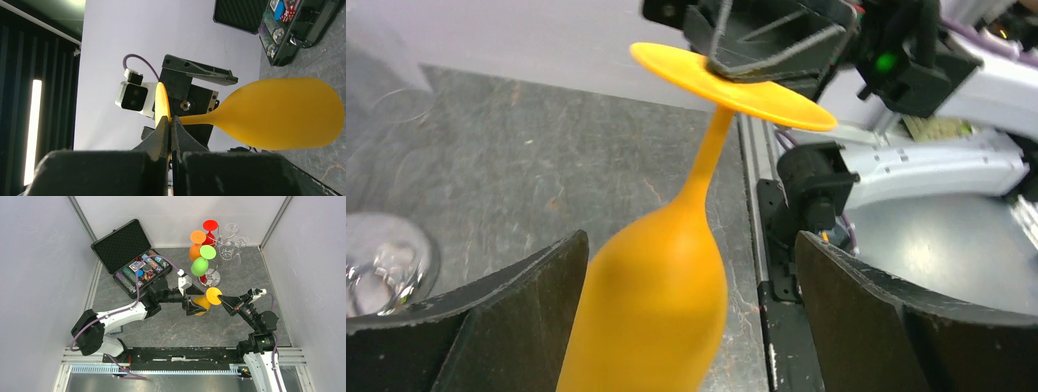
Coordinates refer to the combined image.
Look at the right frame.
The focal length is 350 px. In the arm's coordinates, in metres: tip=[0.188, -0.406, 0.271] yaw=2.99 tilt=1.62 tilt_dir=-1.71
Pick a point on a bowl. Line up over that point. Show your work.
Bowl: at (652, 302)
Where the gripper would land: (692, 241)
Gap right in the image ≈ -0.014 m
Gap up in the image ≈ -0.022 m
Image right, in the arm's axes = (cos(yaw), sin(yaw)) = (cos(2.99), sin(2.99)) = (-0.989, 0.151)
Image up, in the arm's axes = (-sin(yaw), cos(yaw)) = (-0.151, -0.989)
Move = gap right · image right + gap up · image up = -0.014 · (-0.989, 0.151) + (-0.022) · (-0.151, -0.989) = (0.017, 0.020) m
Target = tip + move = (0.188, -0.406) + (0.017, 0.020) = (0.205, -0.386) m
Distance to move = √(0.017² + 0.020²) = 0.026 m
Lined up to begin with (within 0.02 m)? 0.026 ≥ 0.02, so no
